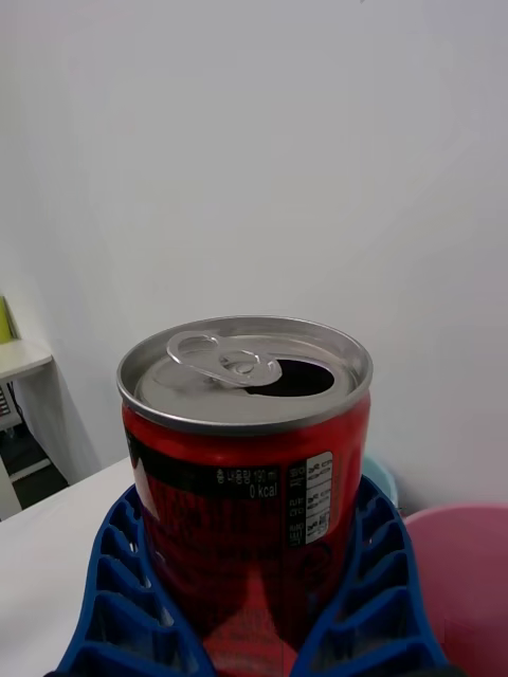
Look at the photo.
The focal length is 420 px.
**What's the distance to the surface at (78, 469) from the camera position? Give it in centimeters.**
~186.7 centimeters

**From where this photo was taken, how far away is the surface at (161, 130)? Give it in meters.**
~0.513 meters

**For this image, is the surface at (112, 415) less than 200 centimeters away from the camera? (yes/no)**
yes

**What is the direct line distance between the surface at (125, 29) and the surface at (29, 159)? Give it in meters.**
~0.608 meters

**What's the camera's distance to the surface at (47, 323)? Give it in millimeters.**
~1403 millimeters

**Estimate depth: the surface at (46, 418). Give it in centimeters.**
~219.3 centimeters

